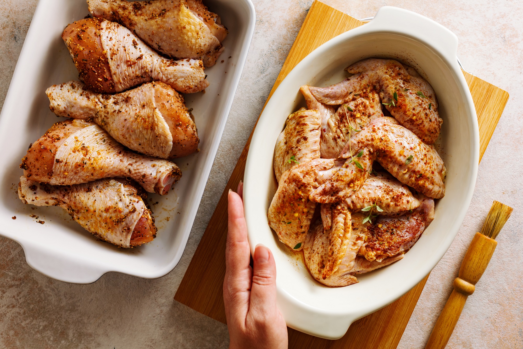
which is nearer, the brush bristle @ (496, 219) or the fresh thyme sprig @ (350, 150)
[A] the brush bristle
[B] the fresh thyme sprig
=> B
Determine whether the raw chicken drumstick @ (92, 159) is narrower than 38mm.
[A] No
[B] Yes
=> A
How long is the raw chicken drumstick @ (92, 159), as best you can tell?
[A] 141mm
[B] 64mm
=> A
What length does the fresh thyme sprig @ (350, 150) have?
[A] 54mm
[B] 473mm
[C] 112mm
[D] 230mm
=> A
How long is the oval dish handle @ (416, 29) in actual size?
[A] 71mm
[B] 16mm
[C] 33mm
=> A
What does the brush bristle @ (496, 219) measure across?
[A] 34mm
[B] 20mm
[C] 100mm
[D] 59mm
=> B
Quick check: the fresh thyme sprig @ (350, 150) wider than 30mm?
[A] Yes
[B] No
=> B
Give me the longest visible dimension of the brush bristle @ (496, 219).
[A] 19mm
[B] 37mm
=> B
